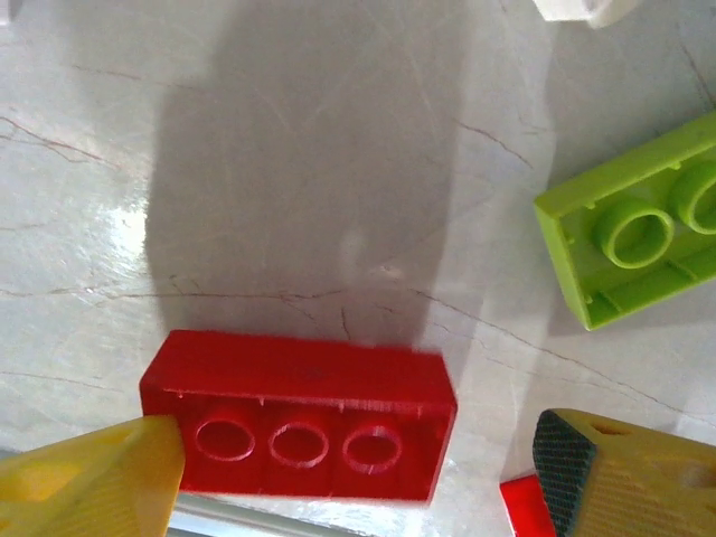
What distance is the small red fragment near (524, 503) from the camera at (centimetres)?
13.6 centimetres
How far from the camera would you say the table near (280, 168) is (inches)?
3.5 inches
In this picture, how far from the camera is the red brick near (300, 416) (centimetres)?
9.1 centimetres
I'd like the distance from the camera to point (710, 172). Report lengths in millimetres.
82 millimetres
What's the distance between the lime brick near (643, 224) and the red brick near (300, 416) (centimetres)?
8.1 centimetres
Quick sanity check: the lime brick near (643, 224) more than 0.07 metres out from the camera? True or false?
True
